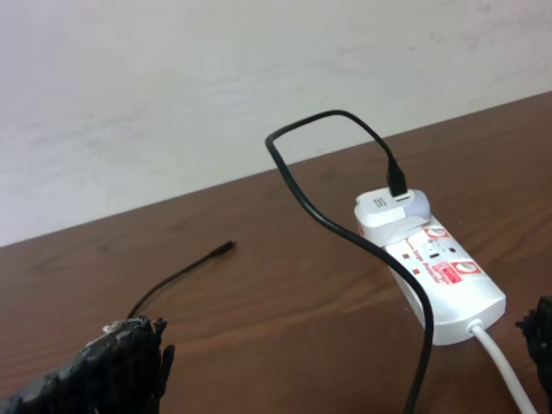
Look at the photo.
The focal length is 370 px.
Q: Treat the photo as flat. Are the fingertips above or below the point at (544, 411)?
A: The fingertips appear above the point at (544, 411) in the photo.
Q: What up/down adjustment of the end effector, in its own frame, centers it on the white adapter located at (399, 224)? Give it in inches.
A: It's 3.5 inches down in the gripper's frame.
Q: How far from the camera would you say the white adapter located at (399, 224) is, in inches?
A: Somewhere near 13.5 inches.
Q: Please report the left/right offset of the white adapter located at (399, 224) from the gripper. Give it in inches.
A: Approximately 2.4 inches to the right.
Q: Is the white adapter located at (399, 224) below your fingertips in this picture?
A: No.
